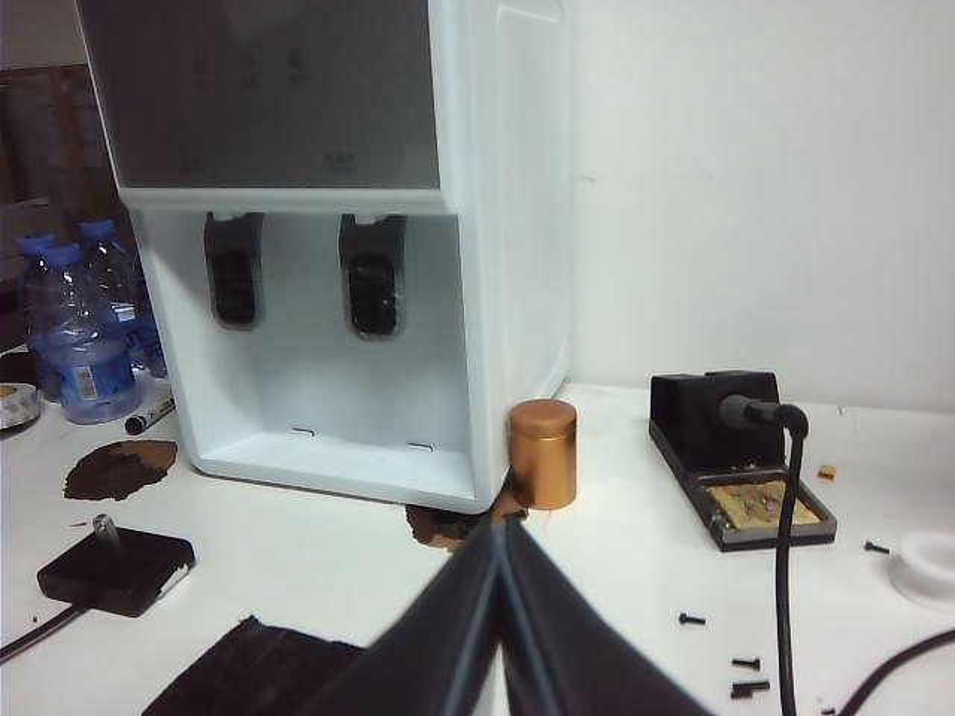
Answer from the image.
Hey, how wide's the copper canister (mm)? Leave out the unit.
47

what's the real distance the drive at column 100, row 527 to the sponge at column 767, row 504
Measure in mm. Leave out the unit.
413

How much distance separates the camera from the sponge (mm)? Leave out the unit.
440

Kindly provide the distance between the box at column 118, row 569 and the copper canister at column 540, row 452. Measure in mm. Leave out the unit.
263

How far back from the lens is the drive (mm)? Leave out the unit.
406

